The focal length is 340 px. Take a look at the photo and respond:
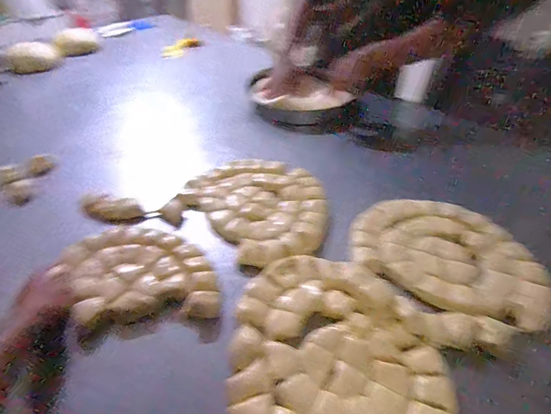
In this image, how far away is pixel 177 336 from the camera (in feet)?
1.508

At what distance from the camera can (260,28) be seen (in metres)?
2.449

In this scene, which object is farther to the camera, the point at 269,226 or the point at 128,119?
the point at 128,119

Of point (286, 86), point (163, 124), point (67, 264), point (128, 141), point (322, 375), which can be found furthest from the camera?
point (163, 124)

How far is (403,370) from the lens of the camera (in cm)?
43.3

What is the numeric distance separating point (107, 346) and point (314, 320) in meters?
0.284

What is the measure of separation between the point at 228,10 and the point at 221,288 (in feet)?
7.866

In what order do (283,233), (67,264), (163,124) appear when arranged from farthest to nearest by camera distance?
(163,124) > (283,233) > (67,264)

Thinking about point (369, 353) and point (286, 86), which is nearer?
point (369, 353)

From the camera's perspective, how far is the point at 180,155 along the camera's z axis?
153.7cm

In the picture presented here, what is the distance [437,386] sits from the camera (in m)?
0.421

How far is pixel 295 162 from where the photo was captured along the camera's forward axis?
1.254m

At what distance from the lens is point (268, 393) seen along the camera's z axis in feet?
1.342

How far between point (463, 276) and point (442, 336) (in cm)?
13.6

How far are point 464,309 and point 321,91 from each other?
2.643 feet

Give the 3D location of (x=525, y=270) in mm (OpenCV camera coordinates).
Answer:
(417, 106, 585)

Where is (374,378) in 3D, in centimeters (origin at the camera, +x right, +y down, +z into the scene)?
(12.3, 21.4, 42.8)

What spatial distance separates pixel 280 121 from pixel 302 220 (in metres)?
0.663

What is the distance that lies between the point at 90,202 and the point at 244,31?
2257 millimetres

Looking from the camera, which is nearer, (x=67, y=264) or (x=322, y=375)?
(x=322, y=375)

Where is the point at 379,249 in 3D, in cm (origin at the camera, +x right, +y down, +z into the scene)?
(18.1, 7.5, 59.8)

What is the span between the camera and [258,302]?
49.7cm

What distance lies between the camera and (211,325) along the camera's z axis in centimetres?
47.6
